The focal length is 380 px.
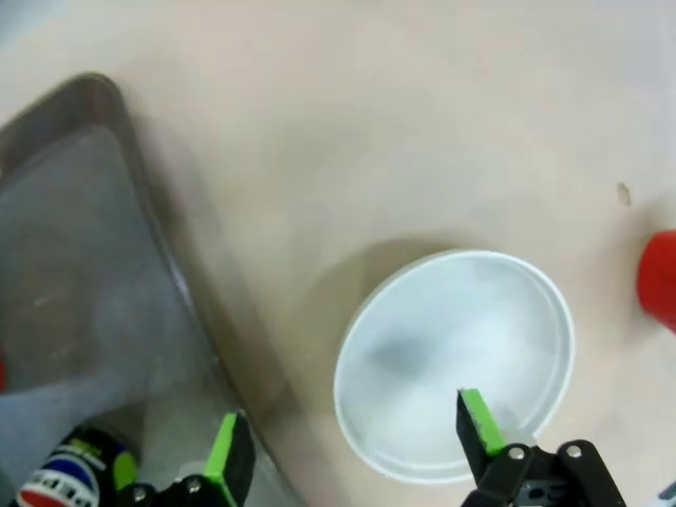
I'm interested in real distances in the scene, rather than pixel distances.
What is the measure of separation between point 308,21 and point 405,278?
12.9cm

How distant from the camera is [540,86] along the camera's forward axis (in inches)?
7.24

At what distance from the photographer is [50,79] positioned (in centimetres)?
13.8

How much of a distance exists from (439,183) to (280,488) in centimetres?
19.5

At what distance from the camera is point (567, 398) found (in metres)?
0.24

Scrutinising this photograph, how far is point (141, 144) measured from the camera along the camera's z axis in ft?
0.50

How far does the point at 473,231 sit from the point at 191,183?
0.467 feet

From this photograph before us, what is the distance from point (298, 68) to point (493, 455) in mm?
170

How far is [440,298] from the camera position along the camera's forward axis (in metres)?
0.18

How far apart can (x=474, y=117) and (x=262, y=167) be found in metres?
0.11

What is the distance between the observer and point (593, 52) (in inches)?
7.34

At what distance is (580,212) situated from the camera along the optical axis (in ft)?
0.67

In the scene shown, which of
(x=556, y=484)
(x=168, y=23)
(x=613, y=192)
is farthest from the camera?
(x=613, y=192)

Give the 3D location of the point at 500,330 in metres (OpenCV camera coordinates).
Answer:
(0.092, 0.037, 0.190)

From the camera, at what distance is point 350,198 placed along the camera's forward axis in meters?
0.18

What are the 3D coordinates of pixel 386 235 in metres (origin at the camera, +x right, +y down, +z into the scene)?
(0.027, -0.013, 0.183)

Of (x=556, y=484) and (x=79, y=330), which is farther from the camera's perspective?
(x=79, y=330)

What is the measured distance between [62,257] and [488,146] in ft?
0.73

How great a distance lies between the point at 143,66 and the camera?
0.15 meters

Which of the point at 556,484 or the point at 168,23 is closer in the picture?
the point at 556,484

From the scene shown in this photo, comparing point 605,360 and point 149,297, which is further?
point 605,360

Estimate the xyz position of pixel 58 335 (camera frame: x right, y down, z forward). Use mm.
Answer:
(-141, 38, 162)

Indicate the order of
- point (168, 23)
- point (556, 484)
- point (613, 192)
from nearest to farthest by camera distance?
point (556, 484) → point (168, 23) → point (613, 192)
